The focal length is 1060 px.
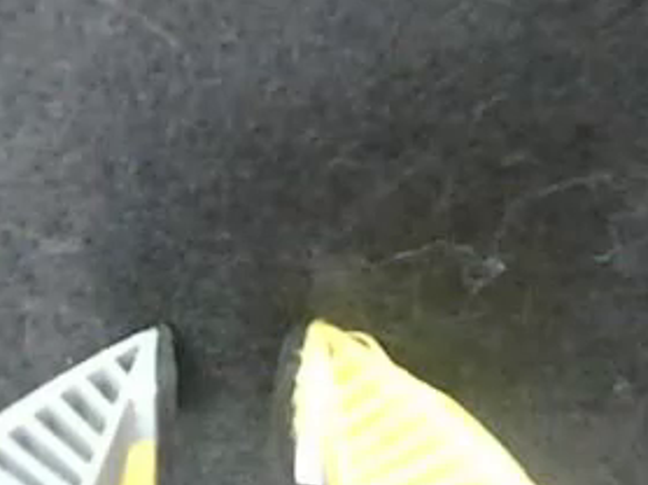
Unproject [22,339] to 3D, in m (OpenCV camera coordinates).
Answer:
(-0.040, 0.013, 0.139)

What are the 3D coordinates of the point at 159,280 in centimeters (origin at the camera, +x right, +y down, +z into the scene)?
(-2.1, 0.5, 13.5)

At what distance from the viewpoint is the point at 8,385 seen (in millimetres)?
142

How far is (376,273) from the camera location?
0.135 meters

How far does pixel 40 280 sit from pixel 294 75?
43 millimetres

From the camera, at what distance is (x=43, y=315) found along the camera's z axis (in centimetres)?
13.7

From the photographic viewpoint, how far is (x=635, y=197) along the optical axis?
0.130 meters

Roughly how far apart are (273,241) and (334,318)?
0.013m

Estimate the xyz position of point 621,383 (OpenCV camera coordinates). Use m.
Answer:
(0.037, 0.018, 0.142)

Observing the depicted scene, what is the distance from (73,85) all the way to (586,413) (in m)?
0.078

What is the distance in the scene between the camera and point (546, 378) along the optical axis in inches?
5.59

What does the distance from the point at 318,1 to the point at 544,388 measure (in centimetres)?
6.0

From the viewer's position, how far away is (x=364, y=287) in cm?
13.6

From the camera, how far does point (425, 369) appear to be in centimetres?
14.0

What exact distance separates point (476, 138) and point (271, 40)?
0.027 meters

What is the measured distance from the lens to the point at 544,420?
14.5 cm

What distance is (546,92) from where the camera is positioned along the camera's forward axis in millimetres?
122
